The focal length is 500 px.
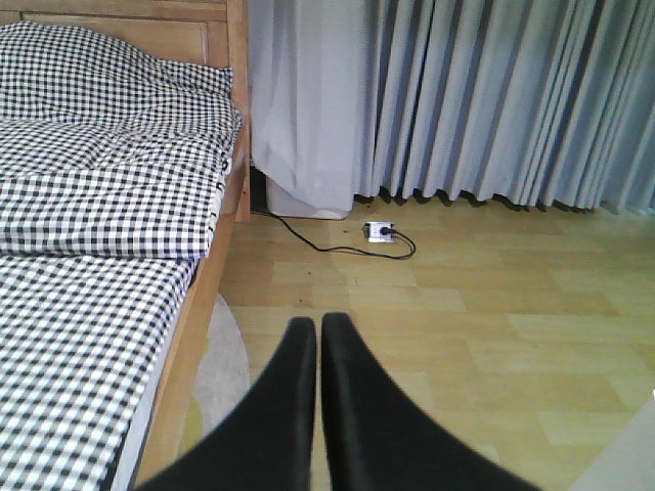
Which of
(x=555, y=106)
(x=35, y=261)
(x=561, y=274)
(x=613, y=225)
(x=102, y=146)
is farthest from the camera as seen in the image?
(x=613, y=225)

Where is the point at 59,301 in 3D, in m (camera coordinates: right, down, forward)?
(-0.402, 0.120, 0.799)

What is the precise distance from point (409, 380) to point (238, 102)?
1069 mm

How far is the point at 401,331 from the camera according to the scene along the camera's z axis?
4.985 ft

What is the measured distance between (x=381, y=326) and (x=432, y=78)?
3.278 feet

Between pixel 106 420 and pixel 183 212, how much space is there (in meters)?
0.421

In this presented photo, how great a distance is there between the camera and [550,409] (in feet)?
4.268

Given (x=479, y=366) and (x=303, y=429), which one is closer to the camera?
(x=303, y=429)

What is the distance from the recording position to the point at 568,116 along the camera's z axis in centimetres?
204.6

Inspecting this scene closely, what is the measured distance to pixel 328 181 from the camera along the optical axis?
77.66 inches

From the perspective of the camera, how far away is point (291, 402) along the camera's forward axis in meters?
0.088

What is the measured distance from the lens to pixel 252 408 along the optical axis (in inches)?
3.43

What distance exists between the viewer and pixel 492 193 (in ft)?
7.293

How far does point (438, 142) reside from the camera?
6.879ft

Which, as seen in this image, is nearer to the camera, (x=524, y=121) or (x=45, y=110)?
(x=45, y=110)

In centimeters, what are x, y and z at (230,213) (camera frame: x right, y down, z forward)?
(-24.8, -3.2, 145.9)

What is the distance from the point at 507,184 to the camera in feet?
7.337

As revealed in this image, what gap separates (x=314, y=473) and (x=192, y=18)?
1.373 meters

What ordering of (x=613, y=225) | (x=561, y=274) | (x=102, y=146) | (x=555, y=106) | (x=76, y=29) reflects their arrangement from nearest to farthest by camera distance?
(x=102, y=146)
(x=76, y=29)
(x=561, y=274)
(x=555, y=106)
(x=613, y=225)

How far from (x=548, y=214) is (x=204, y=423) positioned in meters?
1.734

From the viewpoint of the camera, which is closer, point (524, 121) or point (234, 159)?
point (234, 159)

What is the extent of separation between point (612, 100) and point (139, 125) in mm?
1782

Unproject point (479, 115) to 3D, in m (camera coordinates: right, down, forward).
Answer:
(0.653, -0.440, 2.048)
